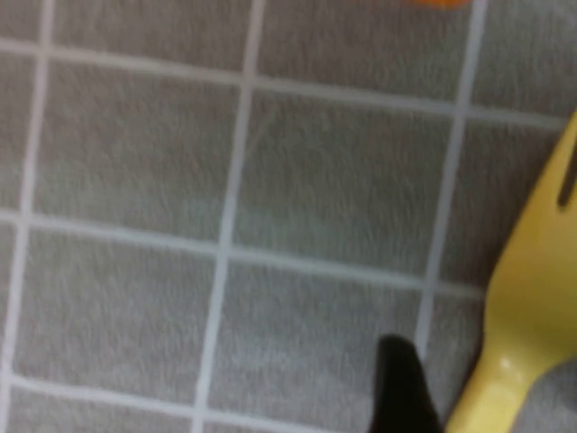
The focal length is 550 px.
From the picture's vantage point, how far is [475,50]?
0.399 feet

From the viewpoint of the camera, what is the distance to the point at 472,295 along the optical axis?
12.4cm

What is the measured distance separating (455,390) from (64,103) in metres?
0.112

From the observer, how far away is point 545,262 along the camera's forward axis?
0.122 metres

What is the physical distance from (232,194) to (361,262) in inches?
1.33

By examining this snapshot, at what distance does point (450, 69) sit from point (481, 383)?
0.071 metres

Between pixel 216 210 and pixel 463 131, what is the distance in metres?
0.059

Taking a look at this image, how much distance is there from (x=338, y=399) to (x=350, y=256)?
0.109ft

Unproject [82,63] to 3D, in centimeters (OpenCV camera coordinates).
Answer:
(-4.7, -3.8, 12.8)

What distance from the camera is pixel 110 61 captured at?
12.7cm

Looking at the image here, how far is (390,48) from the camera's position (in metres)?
0.123

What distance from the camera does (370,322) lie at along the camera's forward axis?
0.414 feet

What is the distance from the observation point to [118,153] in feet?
0.421

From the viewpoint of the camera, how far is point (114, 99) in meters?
0.128

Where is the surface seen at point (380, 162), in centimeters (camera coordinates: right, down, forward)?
(2.1, -1.5, 12.4)

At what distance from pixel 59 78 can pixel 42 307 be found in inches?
2.13

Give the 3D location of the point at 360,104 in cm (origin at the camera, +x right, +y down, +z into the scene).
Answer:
(1.7, -2.8, 12.4)

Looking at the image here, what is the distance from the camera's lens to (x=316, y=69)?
0.407 feet
